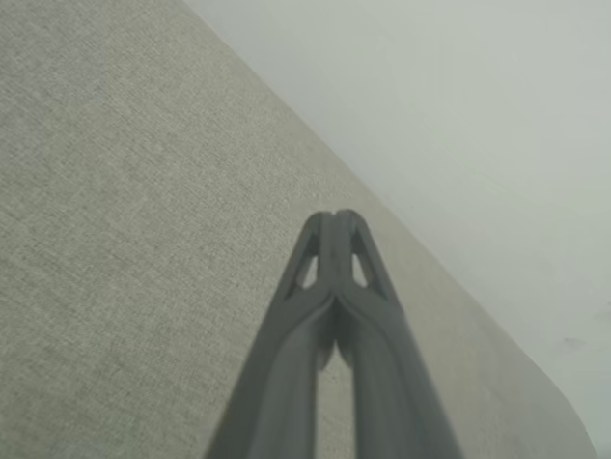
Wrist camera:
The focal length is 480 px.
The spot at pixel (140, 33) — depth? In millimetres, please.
299mm.

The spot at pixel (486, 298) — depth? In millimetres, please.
789mm.

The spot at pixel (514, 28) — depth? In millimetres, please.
518mm.

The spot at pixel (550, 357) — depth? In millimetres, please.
864mm.

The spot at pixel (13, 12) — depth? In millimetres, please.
230mm.

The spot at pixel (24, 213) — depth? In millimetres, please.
185mm.

